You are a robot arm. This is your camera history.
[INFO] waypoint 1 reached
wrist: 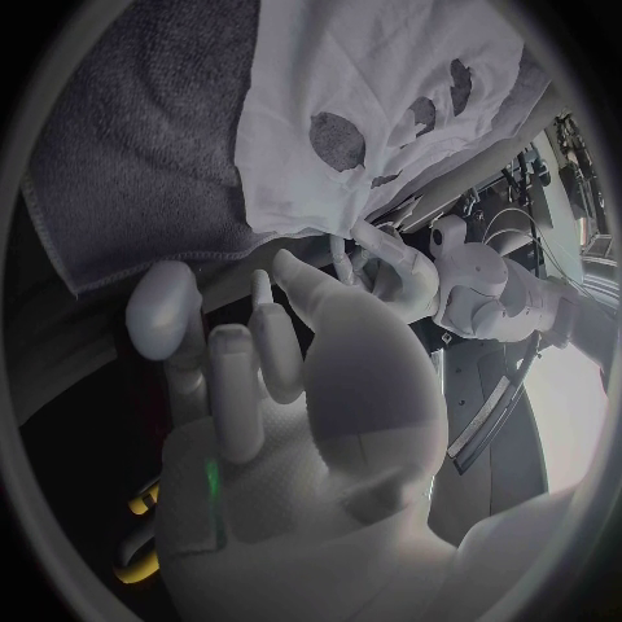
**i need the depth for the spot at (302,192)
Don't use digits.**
nine centimetres

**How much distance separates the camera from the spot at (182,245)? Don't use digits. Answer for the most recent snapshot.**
eight centimetres

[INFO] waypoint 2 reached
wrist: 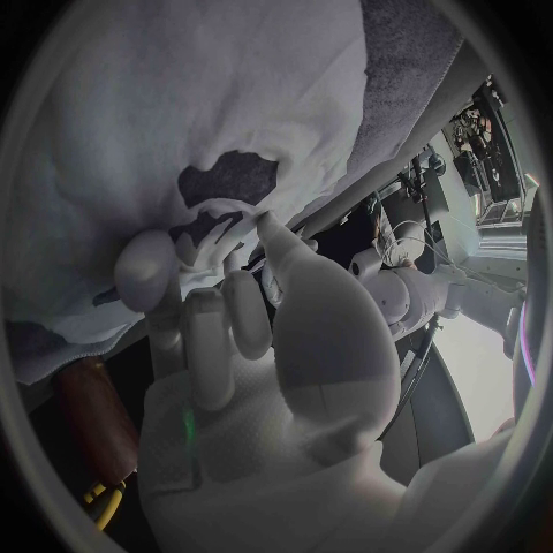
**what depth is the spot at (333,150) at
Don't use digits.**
eight centimetres

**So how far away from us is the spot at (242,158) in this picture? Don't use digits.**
five centimetres

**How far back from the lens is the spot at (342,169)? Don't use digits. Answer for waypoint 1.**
nine centimetres

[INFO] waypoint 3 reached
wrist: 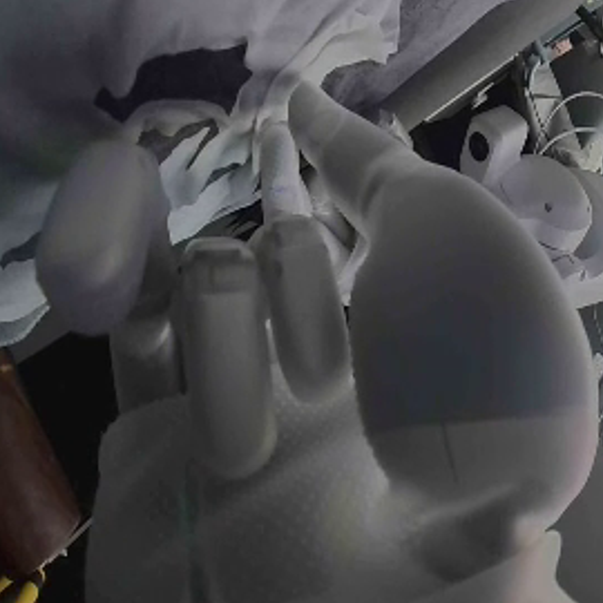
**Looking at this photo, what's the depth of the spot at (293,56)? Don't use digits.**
nine centimetres

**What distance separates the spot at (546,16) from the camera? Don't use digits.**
twenty-one centimetres

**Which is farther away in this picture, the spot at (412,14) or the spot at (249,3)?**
the spot at (412,14)

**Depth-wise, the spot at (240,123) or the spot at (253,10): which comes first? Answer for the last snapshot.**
the spot at (253,10)

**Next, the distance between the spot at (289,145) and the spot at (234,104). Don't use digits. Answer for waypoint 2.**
four centimetres

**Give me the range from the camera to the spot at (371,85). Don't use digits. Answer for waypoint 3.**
seventeen centimetres

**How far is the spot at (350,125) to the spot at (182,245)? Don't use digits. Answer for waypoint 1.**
ten centimetres

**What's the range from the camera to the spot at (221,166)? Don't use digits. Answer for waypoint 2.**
five centimetres

